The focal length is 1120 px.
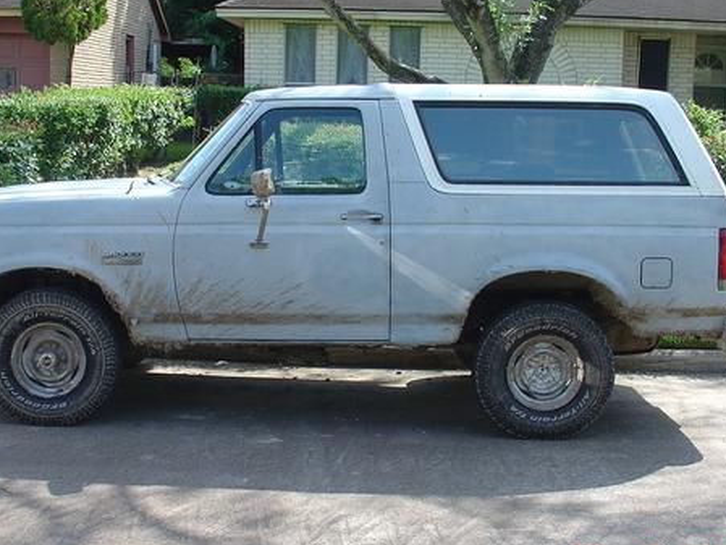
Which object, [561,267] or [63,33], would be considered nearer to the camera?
[561,267]

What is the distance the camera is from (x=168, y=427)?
262 inches

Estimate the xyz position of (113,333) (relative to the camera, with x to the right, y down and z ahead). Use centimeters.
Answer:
(-148, 36, 659)

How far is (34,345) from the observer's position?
6571 millimetres

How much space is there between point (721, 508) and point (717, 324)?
1.37m

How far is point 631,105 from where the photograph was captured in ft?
21.6

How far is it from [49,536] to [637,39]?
817 inches

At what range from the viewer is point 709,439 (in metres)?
6.63

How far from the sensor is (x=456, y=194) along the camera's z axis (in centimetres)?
635

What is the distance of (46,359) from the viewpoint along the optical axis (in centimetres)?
658

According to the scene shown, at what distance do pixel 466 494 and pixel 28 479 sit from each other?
7.22 ft

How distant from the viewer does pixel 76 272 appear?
6.36m

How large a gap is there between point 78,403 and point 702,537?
11.6ft

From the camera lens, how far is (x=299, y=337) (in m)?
6.45

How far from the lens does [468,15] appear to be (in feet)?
38.3

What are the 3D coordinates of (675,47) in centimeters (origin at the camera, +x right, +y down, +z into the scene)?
(657, -474, 2363)

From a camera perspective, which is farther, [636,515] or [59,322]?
[59,322]

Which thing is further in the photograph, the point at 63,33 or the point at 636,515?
the point at 63,33

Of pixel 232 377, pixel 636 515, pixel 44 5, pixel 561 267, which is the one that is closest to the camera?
pixel 636 515

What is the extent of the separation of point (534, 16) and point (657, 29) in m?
11.7

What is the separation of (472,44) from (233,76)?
1863 centimetres

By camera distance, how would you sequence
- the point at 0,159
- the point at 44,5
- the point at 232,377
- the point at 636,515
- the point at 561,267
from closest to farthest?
1. the point at 636,515
2. the point at 561,267
3. the point at 232,377
4. the point at 0,159
5. the point at 44,5

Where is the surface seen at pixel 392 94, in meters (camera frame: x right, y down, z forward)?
(0.17, -1.04, 6.53)
